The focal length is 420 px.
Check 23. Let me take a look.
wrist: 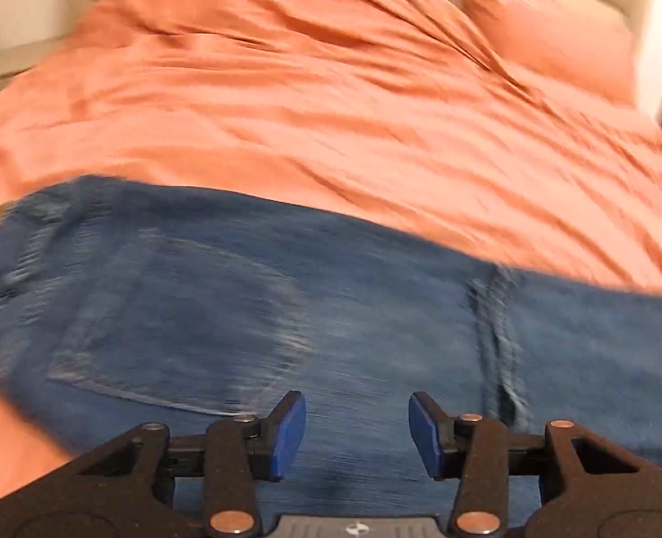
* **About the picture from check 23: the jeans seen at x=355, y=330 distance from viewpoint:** 28.1 cm
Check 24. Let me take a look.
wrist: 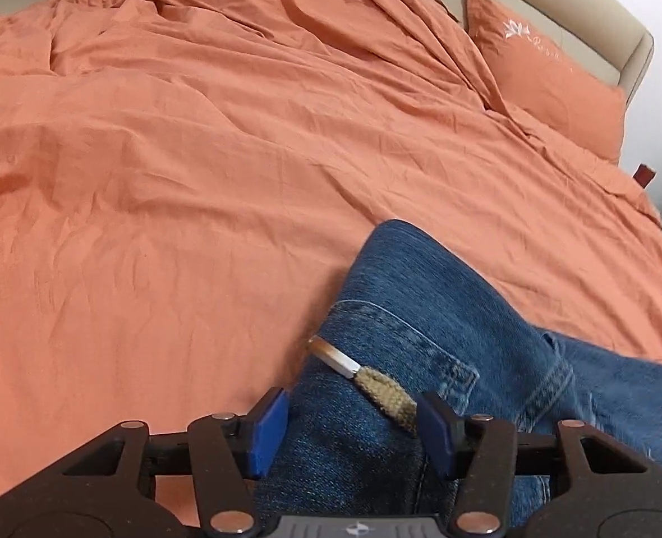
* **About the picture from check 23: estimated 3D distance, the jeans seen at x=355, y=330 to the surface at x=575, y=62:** 115.9 cm
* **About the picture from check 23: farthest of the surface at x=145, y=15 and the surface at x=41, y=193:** the surface at x=145, y=15
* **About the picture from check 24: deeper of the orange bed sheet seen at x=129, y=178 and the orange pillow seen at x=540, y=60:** the orange pillow
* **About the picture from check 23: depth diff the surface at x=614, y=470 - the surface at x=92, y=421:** -11.5 cm
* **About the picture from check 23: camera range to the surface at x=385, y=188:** 41.7 cm
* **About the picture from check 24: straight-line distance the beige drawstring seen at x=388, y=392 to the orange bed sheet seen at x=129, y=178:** 21.9 cm
